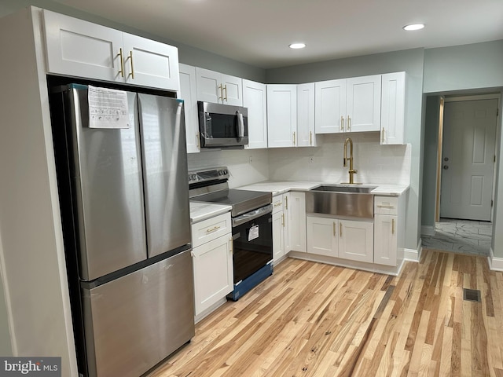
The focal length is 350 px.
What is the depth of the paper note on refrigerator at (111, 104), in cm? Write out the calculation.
Endpoints: (108, 88), (108, 129)
True span ≈ 20.9 cm
Span in the image = 129 − 88 = 41 px
Distance from the camera = focal length × true span ÷ span in the image = 350 × 20.9 ÷ 41 = 178.4 cm
